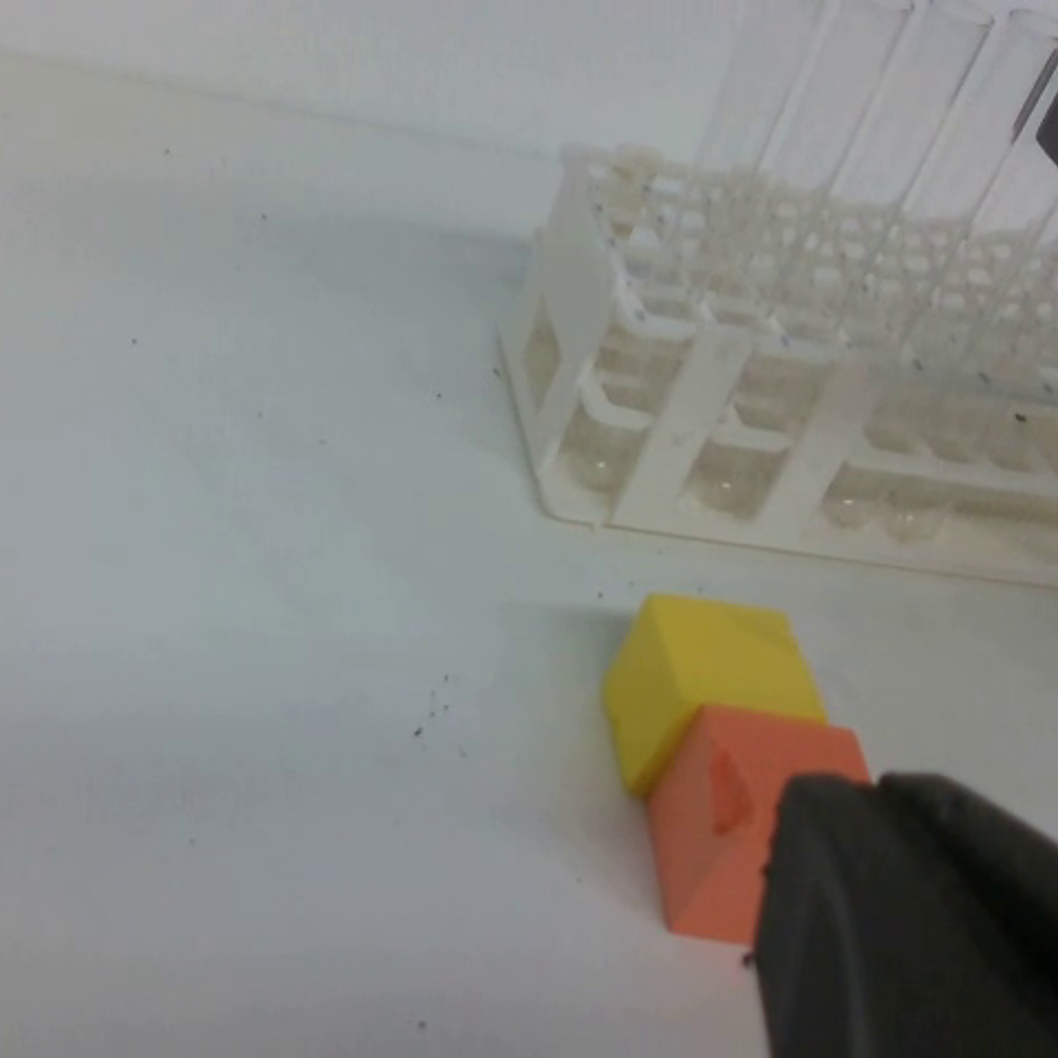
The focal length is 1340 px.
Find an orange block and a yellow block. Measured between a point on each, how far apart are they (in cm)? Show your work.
Orange block: at (715, 794), depth ≈ 29.1 cm
Yellow block: at (695, 651), depth ≈ 32.0 cm
Offset in the image plane ≈ 2.9 cm
Depth offset = 32.0 - 29.1 = 2.9 cm
Distance = sqrt(offset in the image plane^2 + depth offset^2) = sqrt(2.9^2 + 2.9^2) = 4.1 cm
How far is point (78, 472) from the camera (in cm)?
37.7
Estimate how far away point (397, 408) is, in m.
0.443
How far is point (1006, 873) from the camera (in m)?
0.095
